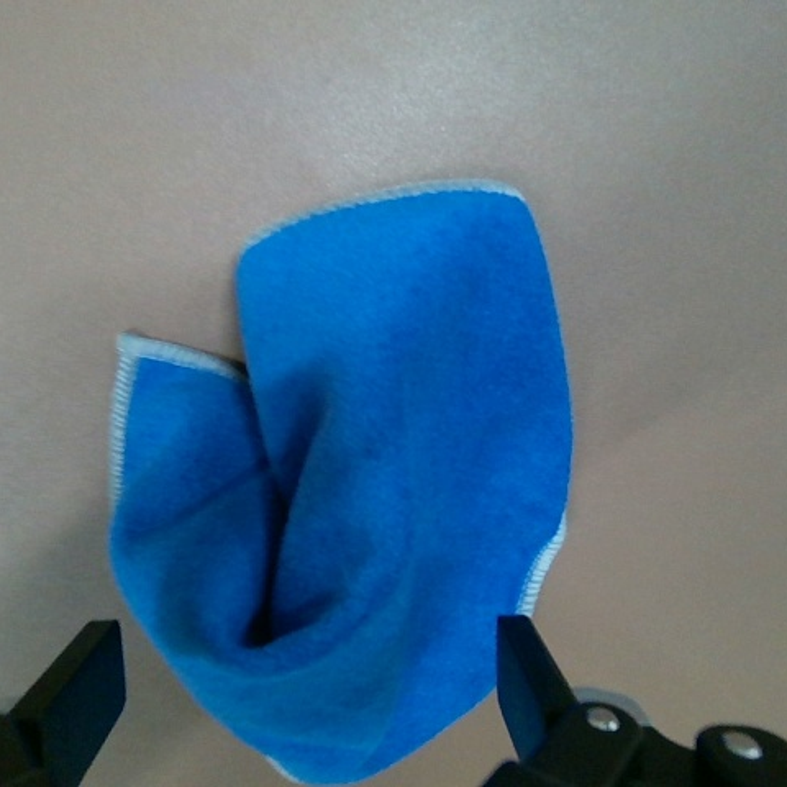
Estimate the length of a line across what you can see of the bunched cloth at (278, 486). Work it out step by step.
Real span ≈ 14.5 cm
Opposite edges: (113, 486), (569, 486)
Span in pixels = 569 - 113 = 456 px
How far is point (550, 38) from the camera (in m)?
0.192
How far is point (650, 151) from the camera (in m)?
0.202
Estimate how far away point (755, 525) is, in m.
0.235
